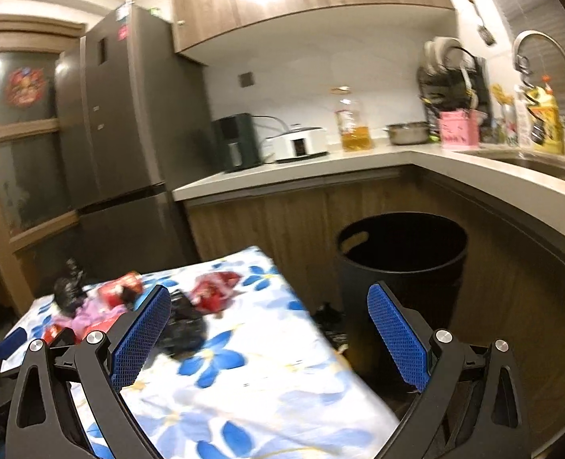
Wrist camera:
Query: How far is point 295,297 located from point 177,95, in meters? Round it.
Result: 1.14 m
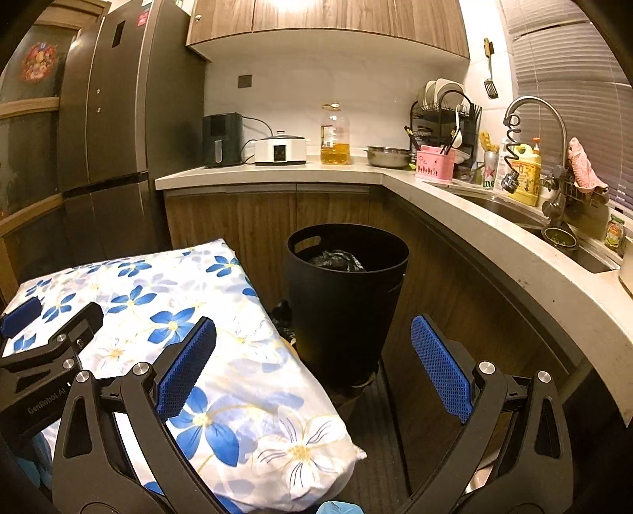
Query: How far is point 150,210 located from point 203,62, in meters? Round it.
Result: 1.02 m
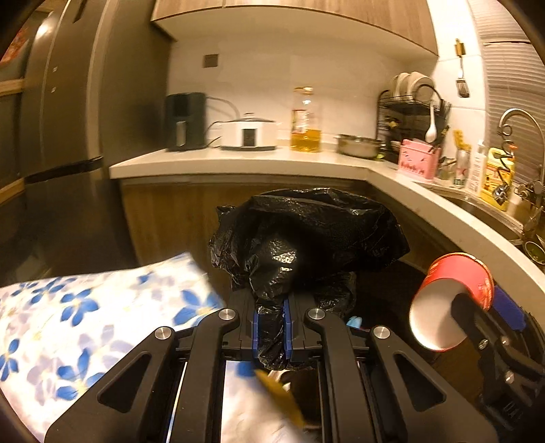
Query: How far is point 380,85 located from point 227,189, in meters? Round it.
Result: 1.19 m
